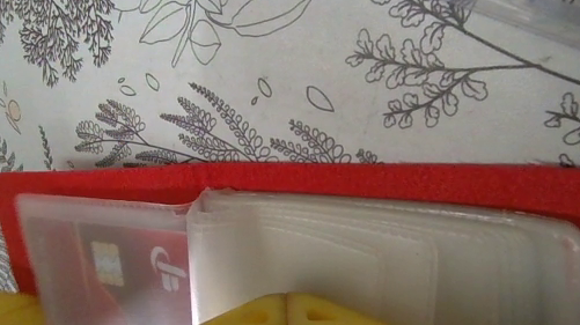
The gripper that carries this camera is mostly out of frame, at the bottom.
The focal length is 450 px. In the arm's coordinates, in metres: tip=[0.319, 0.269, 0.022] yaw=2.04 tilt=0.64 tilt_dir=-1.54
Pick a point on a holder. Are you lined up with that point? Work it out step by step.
Holder: pixel (313, 181)
Spot straight below the gripper: (308, 297)
Offset right in the picture ≈ 0.001 m
Offset up in the picture ≈ 0.027 m
Picture right, in the arm's axes = (cos(yaw), sin(yaw)) = (cos(2.04), sin(2.04)) = (-0.452, 0.892)
Picture up, in the arm's axes = (-sin(yaw), cos(yaw)) = (-0.892, -0.452)
Move = offset right × picture right + offset up × picture up = 0.001 × (-0.452, 0.892) + 0.027 × (-0.892, -0.452) = (-0.025, -0.011) m
Target = tip + move = (0.319, 0.269) + (-0.025, -0.011) = (0.294, 0.258) m
Distance to move = √((-0.025)² + (-0.011)²) = 0.027 m
Lined up (within 0.02 m)? 0.027 ≥ 0.02, so no
